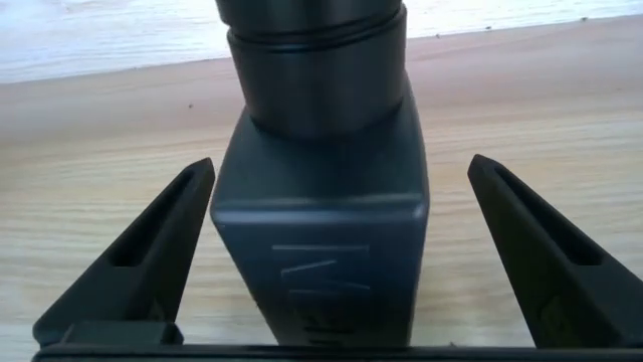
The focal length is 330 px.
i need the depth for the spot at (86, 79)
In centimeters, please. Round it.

Estimated at 34 centimeters.

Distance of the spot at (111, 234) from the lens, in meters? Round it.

Approximately 0.19 meters.

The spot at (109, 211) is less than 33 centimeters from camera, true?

yep

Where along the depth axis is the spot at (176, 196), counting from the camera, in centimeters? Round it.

Its depth is about 10 centimeters.

